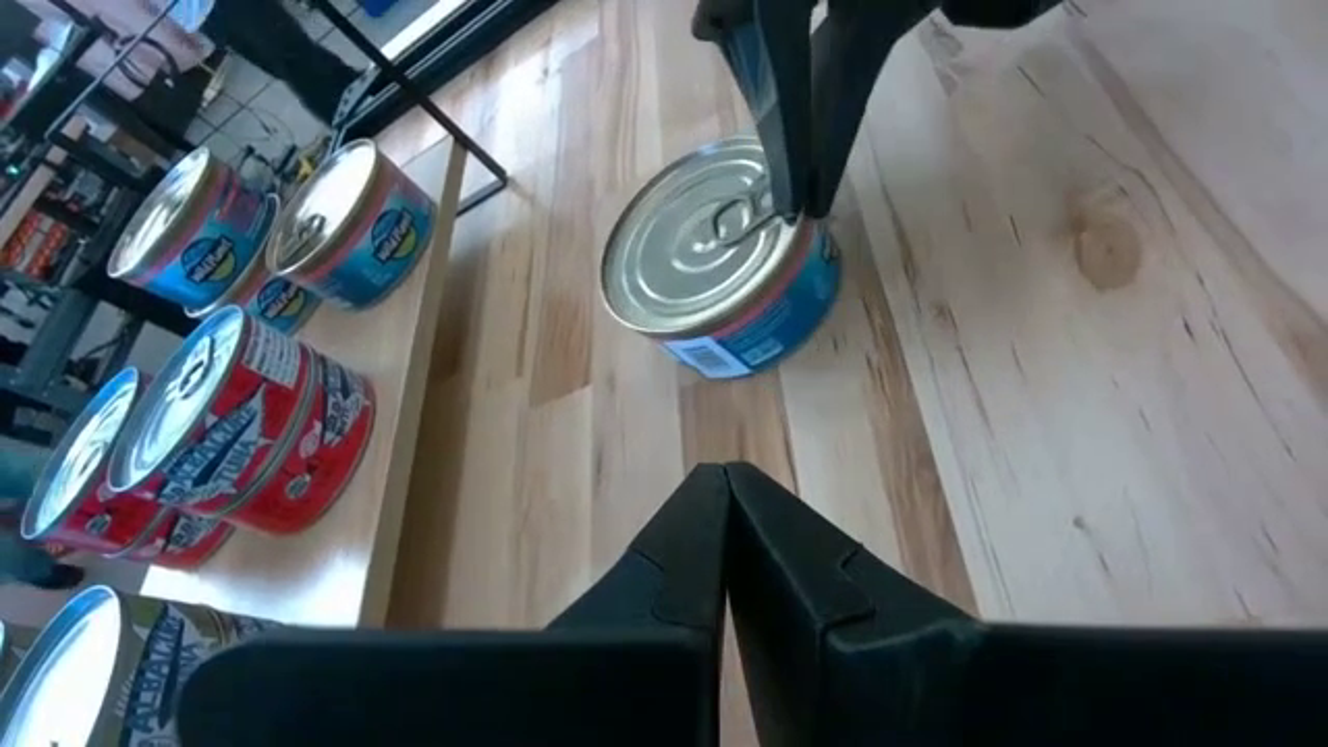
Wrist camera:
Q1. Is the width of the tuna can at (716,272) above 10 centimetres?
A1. no

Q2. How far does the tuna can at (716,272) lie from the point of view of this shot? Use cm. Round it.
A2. roughly 23 centimetres

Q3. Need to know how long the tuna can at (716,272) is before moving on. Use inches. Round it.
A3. roughly 3 inches

